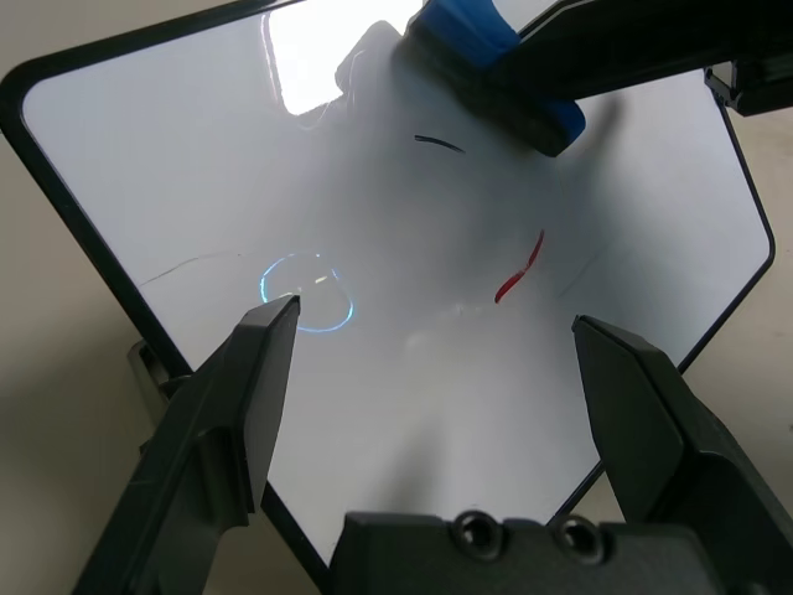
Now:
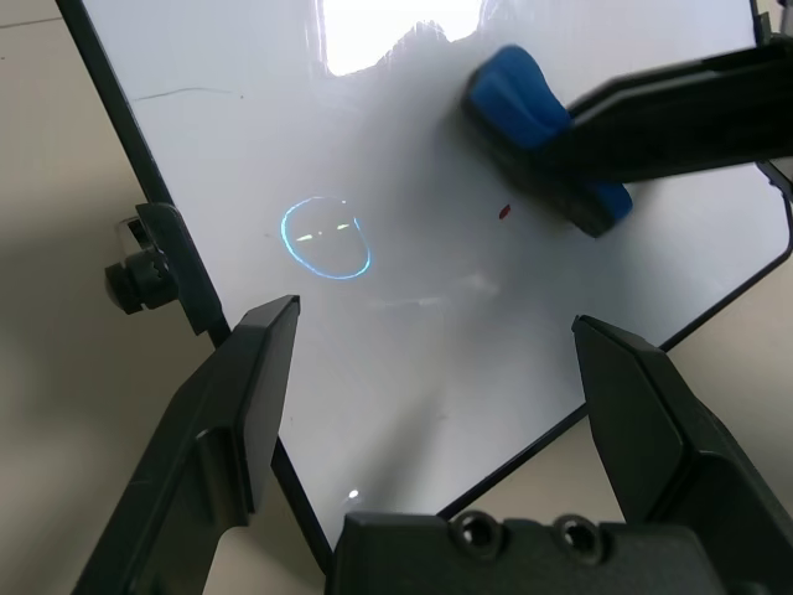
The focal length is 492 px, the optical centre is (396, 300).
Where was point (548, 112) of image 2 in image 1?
moved
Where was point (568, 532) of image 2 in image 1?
on the gripper
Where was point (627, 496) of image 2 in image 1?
on the gripper
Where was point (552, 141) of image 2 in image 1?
moved
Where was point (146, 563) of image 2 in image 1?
on the gripper
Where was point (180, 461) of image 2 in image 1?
on the gripper
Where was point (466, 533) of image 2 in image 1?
on the gripper
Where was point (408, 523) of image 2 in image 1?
on the gripper
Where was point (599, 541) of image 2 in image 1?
on the gripper
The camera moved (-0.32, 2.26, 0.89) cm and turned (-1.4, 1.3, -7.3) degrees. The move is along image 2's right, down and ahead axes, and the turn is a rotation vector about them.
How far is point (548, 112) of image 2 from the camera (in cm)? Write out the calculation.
In image 1: it moved, so can't triangulate
Depth ≈ 14.4 cm
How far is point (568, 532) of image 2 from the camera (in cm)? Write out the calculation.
In image 1: it moves with the camera, so can't triangulate
Depth ≈ 6.0 cm
